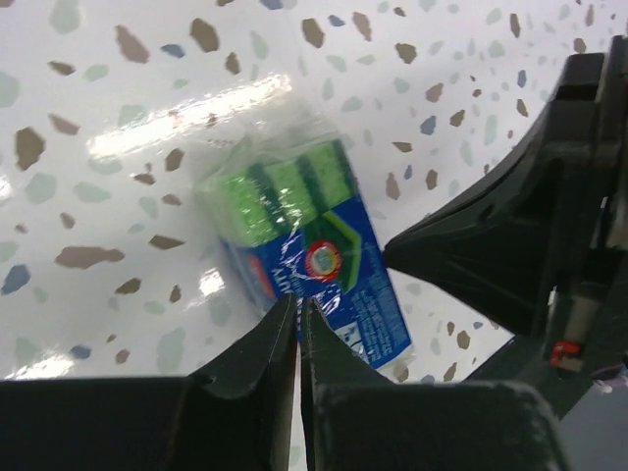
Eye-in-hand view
Question: Which of these is closer to the viewer: pixel <386, 123> or pixel <198, 365>?
Answer: Pixel <198, 365> is nearer the lens.

Question: Tell me the depth offset from pixel <253, 119> to pixel <389, 96>. In centimetres, please.
Answer: By about 4.4 cm.

Question: How far away does pixel <261, 15> sit from the point where this was shot? In centimetres, please.
Answer: Approximately 23.2 cm.

Question: Which of pixel <99, 361> or pixel <579, 451> is the shorter distance from the camera?
Answer: Pretty sure it's pixel <99, 361>.

